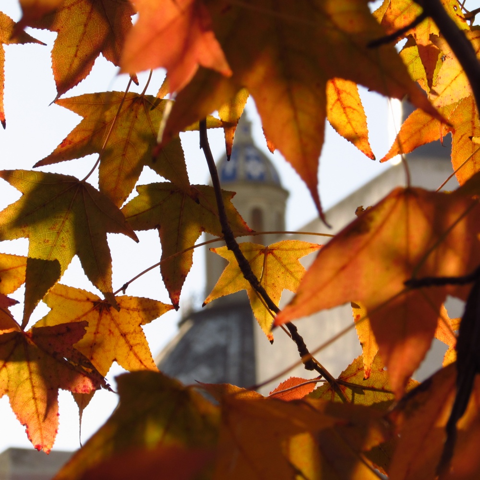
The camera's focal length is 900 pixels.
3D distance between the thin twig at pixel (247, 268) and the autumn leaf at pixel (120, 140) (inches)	6.6
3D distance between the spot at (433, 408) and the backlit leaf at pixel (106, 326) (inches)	14.0
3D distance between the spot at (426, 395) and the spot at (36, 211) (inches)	15.9
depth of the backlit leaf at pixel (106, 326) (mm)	841
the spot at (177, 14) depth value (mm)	598
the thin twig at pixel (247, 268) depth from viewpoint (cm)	84.1
